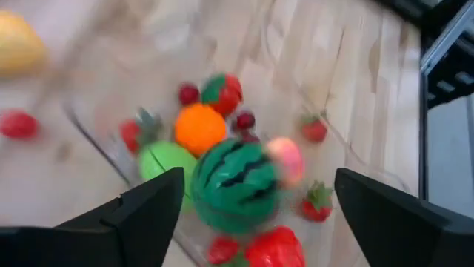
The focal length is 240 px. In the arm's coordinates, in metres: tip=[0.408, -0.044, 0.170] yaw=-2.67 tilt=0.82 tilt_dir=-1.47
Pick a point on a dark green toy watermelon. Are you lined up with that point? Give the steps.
Dark green toy watermelon: at (236, 185)
Spot straight below the gripper: (219, 199)
Offset right in the picture: about 0.011 m
Offset up in the picture: about 0.010 m
Picture right, in the arm's axes = (cos(yaw), sin(yaw)) = (cos(-2.67), sin(-2.67)) = (-0.891, -0.454)
Picture up, in the arm's axes = (-sin(yaw), cos(yaw)) = (0.454, -0.891)
Move = offset right * picture right + offset up * picture up = 0.011 * (-0.891, -0.454) + 0.010 * (0.454, -0.891) = (-0.005, -0.014) m
Target = tip + move = (0.408, -0.044) + (-0.005, -0.014) = (0.403, -0.058) m
Length of the move = sqrt((-0.005)^2 + (-0.014)^2) = 0.015 m
Lined up (within 0.02 m)? 0.015 < 0.02, so yes
